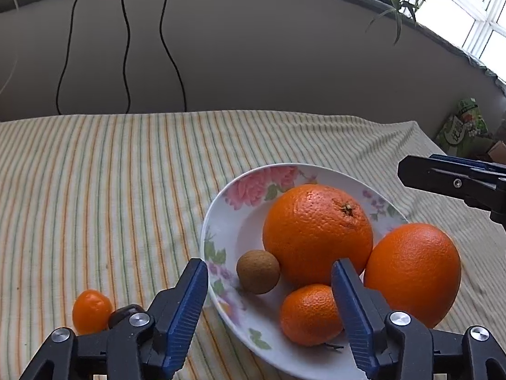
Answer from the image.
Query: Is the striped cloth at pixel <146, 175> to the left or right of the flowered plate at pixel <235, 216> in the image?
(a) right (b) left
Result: (b) left
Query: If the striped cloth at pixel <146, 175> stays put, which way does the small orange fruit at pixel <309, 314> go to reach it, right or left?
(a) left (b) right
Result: (a) left
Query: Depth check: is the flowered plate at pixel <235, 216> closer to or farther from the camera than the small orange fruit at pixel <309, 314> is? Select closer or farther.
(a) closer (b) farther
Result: (b) farther
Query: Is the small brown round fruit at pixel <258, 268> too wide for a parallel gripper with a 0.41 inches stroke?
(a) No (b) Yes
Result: (b) Yes
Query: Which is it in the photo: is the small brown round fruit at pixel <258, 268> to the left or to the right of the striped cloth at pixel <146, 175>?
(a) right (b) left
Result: (a) right
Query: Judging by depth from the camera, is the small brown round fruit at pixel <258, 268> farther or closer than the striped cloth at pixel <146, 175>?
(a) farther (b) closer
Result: (b) closer
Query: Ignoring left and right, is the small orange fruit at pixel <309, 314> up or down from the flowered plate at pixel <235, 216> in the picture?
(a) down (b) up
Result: (a) down
